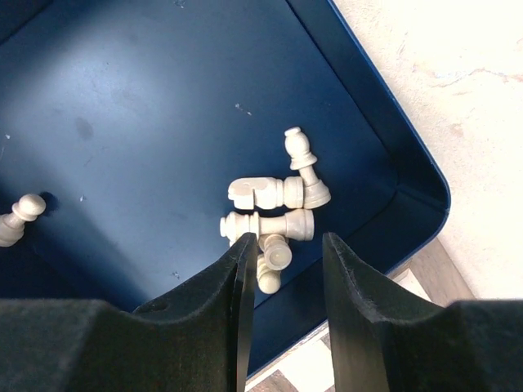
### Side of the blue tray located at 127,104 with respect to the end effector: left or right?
left

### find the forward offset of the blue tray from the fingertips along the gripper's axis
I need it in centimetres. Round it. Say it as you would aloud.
seven centimetres

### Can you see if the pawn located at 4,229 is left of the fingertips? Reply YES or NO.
YES

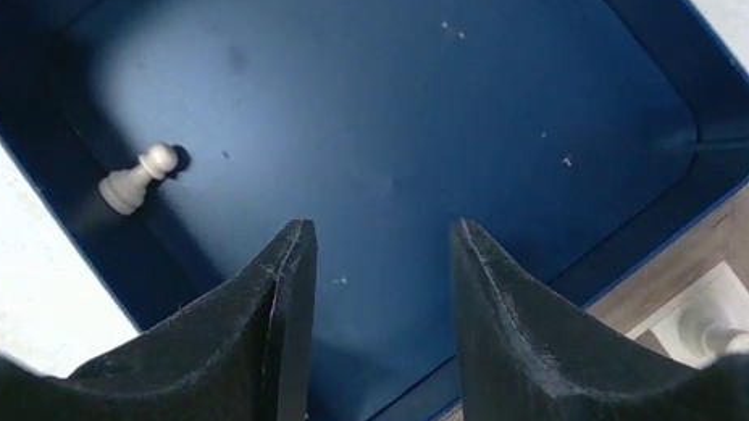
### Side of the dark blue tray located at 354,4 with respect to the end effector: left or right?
left

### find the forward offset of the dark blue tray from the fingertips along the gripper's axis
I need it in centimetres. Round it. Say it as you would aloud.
twelve centimetres

